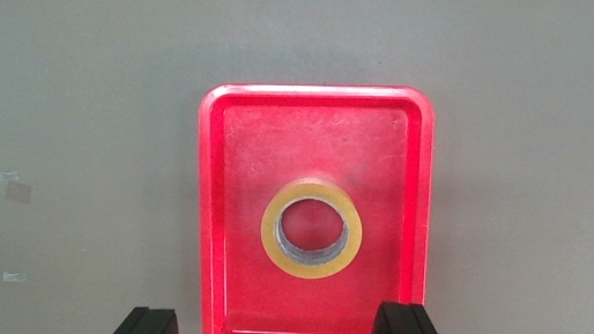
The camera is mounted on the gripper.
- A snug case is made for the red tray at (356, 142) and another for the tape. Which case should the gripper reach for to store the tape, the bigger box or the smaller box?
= the smaller box
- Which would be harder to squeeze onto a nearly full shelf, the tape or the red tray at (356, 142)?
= the red tray
